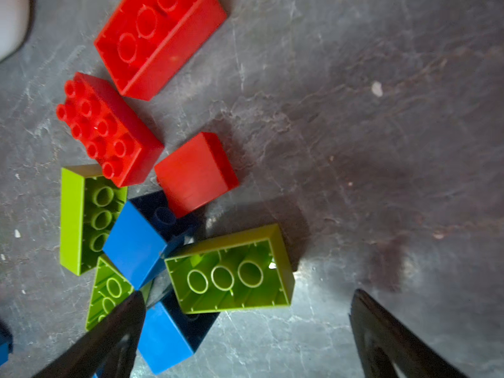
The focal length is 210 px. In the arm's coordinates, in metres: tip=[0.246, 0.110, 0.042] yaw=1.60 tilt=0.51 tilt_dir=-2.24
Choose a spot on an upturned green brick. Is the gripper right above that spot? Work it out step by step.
Upturned green brick: pixel (228, 271)
Where the gripper would land: (251, 289)
Gap right in the picture ~ -0.015 m
Gap up in the picture ~ 0.003 m
Picture right, in the arm's axes = (cos(yaw), sin(yaw)) = (cos(1.60), sin(1.60)) = (-0.029, 1.000)
Picture up, in the arm's axes = (-sin(yaw), cos(yaw)) = (-1.000, -0.029)
Move = gap right * picture right + gap up * picture up = -0.015 * (-0.029, 1.000) + 0.003 * (-1.000, -0.029) = (-0.003, -0.015) m
Target = tip + move = (0.246, 0.110) + (-0.003, -0.015) = (0.243, 0.095) m
Length of the move = sqrt((-0.003)**2 + (-0.015)**2) = 0.015 m
Lined up (within 0.02 m)? 0.015 < 0.02, so yes
